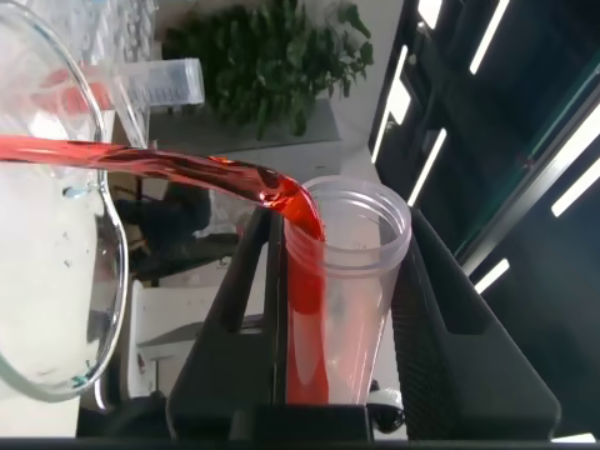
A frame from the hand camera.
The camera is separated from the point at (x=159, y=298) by 192.1 cm.
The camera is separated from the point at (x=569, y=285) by 359.7 cm.
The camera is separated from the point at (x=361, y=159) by 424.6 cm.
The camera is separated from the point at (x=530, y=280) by 398.6 cm.
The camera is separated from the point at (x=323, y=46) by 285.3 cm.
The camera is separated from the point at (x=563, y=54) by 309.6 cm.
